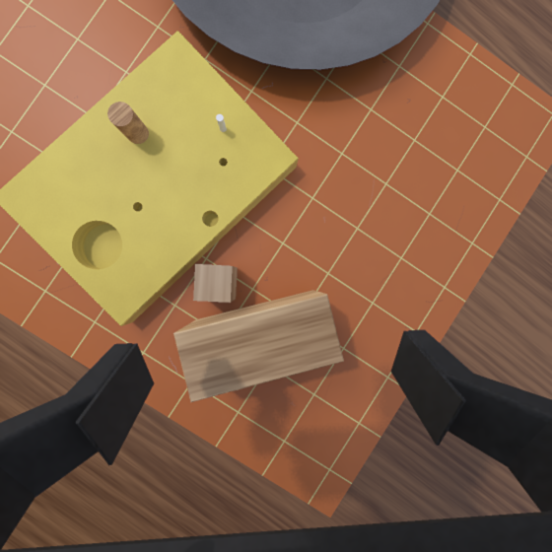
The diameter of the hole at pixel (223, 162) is 0.6 cm.
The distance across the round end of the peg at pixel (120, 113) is 1.5 cm.
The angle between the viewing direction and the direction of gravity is 2 deg.
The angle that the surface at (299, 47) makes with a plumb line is 74 deg.
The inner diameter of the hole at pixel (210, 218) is 1.1 cm.
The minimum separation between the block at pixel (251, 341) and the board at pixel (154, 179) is 3.1 cm.
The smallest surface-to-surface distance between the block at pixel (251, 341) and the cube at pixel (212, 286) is 0.8 cm.
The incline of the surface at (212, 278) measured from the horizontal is 0 deg.
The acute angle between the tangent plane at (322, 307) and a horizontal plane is 0 deg.
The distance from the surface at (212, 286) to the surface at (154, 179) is 8.5 cm.
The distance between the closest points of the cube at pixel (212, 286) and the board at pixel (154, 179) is 0.7 cm.
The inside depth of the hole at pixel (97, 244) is 1.0 cm.
